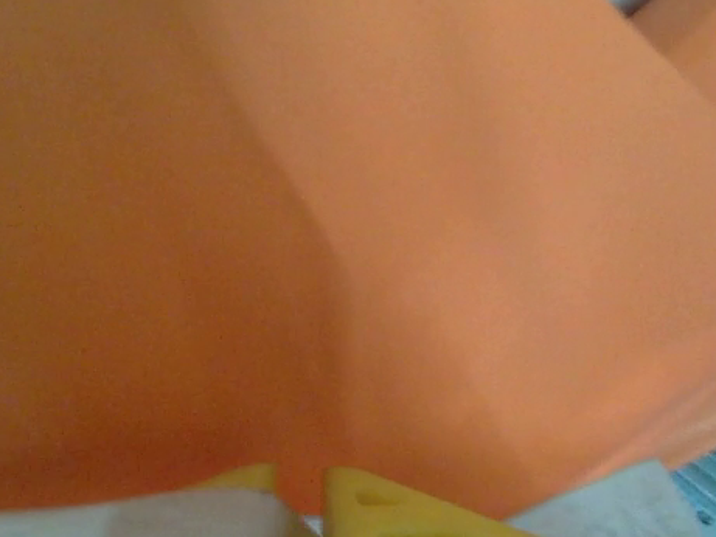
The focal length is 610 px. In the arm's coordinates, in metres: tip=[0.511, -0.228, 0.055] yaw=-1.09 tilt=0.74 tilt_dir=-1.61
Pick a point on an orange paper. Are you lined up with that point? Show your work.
Orange paper: pixel (275, 174)
Going straight down, the gripper lands at: (261, 448)
Offset right in the image ≈ 0.014 m
Offset up in the image ≈ 0.041 m
Image right, in the arm's axes = (cos(yaw), sin(yaw)) = (cos(-1.09), sin(-1.09)) = (0.462, -0.887)
Image up, in the arm's axes = (-sin(yaw), cos(yaw)) = (0.887, 0.462)
Move = offset right × image right + offset up × image up = 0.014 × (0.462, -0.887) + 0.041 × (0.887, 0.462) = (0.043, 0.007) m
Target = tip + move = (0.511, -0.228) + (0.043, 0.007) = (0.554, -0.221) m
Distance to move = √(0.043² + 0.007²) = 0.044 m
Lined up (within 0.02 m)? 0.044 ≥ 0.02, so no
